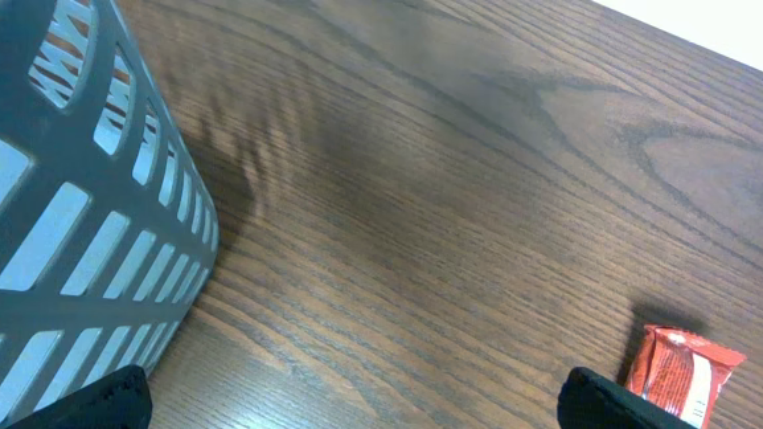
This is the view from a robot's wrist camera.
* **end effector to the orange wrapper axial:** 11.7 cm.
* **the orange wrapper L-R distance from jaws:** Right 19.1 cm.
